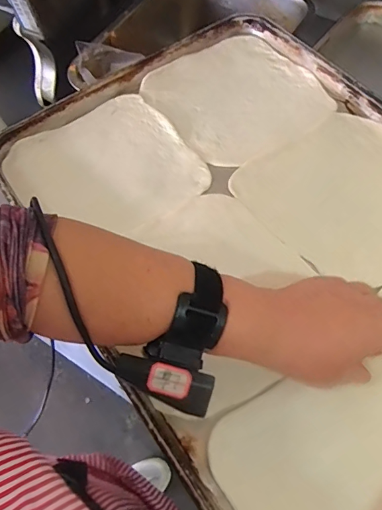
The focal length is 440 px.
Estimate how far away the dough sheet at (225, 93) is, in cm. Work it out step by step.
Edge pixels: (140, 87), (336, 109)
Real span ≈ 24.5 cm
Span in pixels = sqrt((336 - 140)^2 + (109 - 87)^2) = 197 px
Depth = focal length * real span / span in pixels = 440 * 24.5 / 197 = 54.7 cm
